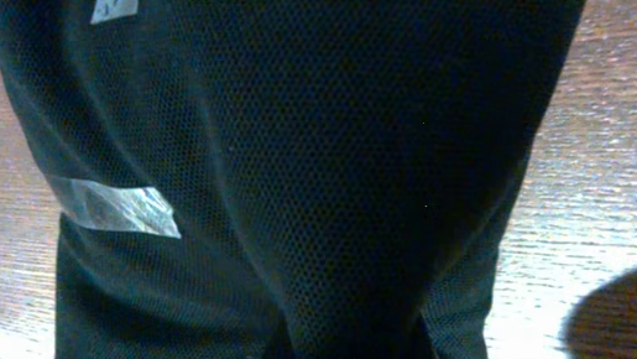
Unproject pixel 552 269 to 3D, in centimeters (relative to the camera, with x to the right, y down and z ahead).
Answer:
(6.5, 2.5, 11.1)

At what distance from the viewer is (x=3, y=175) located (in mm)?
174

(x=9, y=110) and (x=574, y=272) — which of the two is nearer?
(x=574, y=272)

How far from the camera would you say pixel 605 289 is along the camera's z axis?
0.107 metres

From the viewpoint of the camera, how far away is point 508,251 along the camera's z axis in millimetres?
113

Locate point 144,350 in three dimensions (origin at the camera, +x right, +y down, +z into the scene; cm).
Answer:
(-6.6, 6.5, 15.1)

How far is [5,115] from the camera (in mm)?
164

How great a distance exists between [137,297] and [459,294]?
0.377ft

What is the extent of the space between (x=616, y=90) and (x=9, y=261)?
242 mm

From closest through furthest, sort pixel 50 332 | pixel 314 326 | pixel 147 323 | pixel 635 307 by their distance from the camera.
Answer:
1. pixel 314 326
2. pixel 635 307
3. pixel 147 323
4. pixel 50 332

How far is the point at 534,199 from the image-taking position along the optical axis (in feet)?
0.354

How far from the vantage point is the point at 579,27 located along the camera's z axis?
9.6 cm

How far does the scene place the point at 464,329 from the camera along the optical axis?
0.118 meters

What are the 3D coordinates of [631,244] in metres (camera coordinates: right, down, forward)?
(0.082, 0.017, 0.103)

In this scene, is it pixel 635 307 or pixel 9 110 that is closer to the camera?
pixel 635 307

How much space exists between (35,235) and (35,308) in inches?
1.53

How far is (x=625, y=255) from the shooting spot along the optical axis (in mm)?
104

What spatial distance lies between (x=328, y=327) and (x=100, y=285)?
11.9 centimetres

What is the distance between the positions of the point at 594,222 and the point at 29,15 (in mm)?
178

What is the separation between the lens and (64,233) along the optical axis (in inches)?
6.40

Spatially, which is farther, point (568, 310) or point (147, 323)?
point (147, 323)

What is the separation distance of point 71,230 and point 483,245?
0.151 meters

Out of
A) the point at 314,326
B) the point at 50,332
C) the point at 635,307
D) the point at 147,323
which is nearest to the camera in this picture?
the point at 314,326
